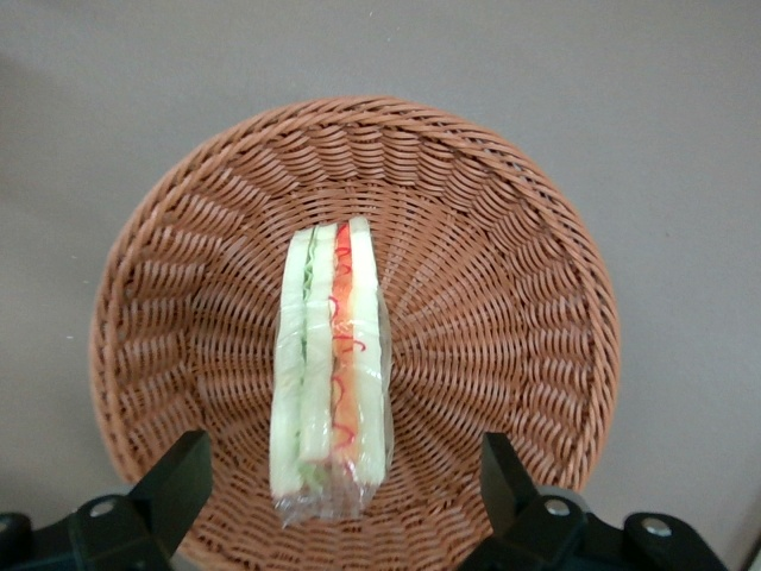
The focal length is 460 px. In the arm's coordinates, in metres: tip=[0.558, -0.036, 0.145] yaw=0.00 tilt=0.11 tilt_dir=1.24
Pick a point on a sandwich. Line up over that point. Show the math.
Sandwich: pixel (329, 381)
Spot straight below the gripper: (351, 413)
Error right in the image ≈ -0.009 m
Error up in the image ≈ 0.011 m
Image right, in the arm's axes = (cos(yaw), sin(yaw)) = (cos(0.00), sin(0.00)) = (1.000, 0.000)
Image up, in the arm's axes = (-sin(yaw), cos(yaw)) = (0.000, 1.000)
Move = error right · image right + error up · image up = -0.009 · (1.000, 0.000) + 0.011 · (0.000, 1.000) = (-0.009, 0.011) m
Target = tip + move = (0.558, -0.036) + (-0.009, 0.011) = (0.549, -0.025) m
Length of the move = √((-0.009)² + 0.011²) = 0.014 m
Lined up already (within 0.02 m)? 0.014 < 0.02, so yes
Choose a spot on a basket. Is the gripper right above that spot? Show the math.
Basket: pixel (511, 297)
Spot straight below the gripper: (351, 413)
Error right in the image ≈ 0.100 m
Error up in the image ≈ 0.038 m
Image right, in the arm's axes = (cos(yaw), sin(yaw)) = (cos(0.00), sin(0.00)) = (1.000, 0.000)
Image up, in the arm's axes = (-sin(yaw), cos(yaw)) = (0.000, 1.000)
Move = error right · image right + error up · image up = 0.100 · (1.000, 0.000) + 0.038 · (0.000, 1.000) = (0.100, 0.038) m
Target = tip + move = (0.558, -0.036) + (0.100, 0.038) = (0.658, 0.002) m
Length of the move = √(0.100² + 0.038²) = 0.107 m
Lined up (within 0.02 m)? 0.107 ≥ 0.02, so no
